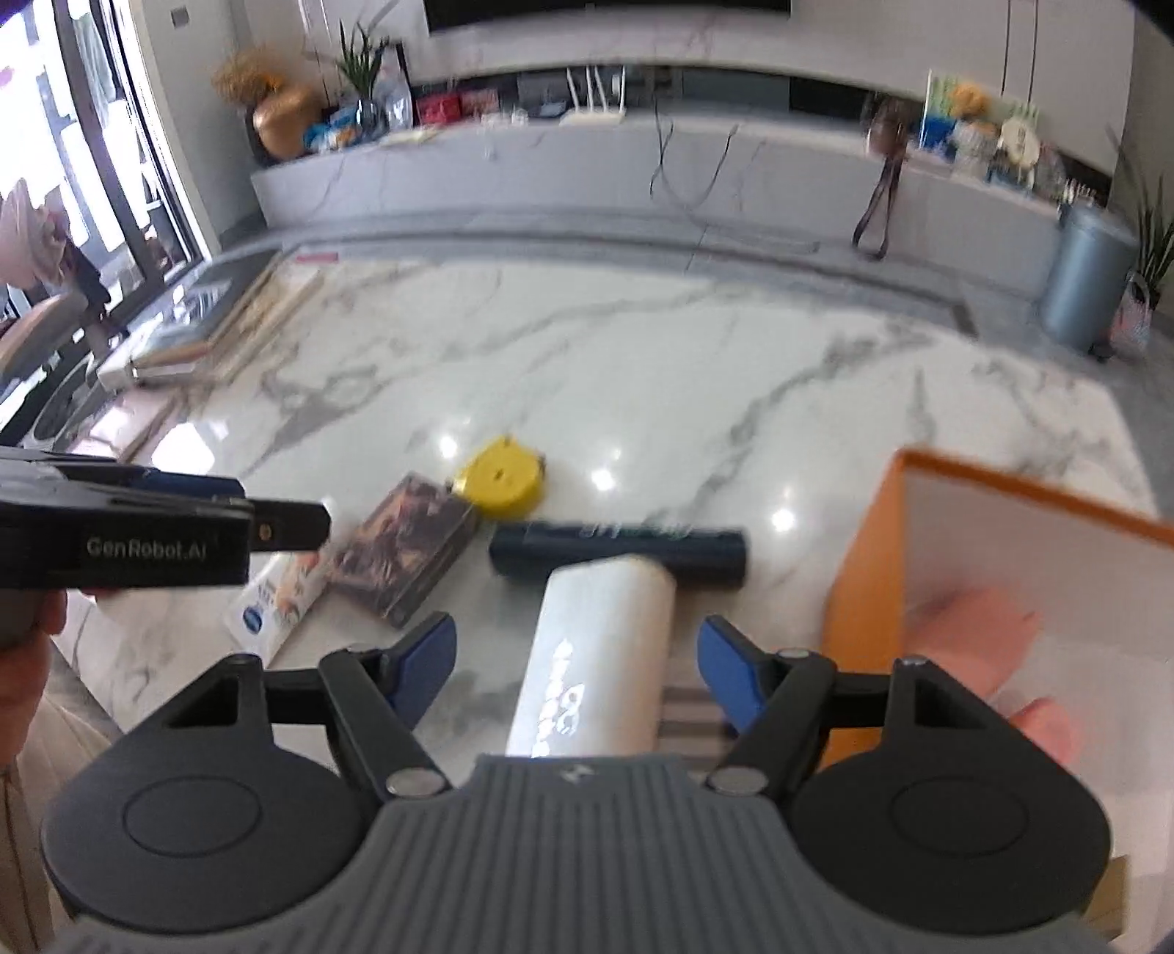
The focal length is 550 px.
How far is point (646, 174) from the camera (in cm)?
142.5
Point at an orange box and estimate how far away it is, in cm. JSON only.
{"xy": [866, 588], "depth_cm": 19.4}
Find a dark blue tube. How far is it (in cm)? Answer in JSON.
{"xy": [624, 551], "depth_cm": 27.2}
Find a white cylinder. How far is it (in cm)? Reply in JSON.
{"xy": [602, 646], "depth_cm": 22.9}
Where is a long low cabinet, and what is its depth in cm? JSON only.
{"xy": [563, 172], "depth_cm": 150.4}
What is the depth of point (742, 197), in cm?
137.2
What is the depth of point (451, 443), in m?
0.381
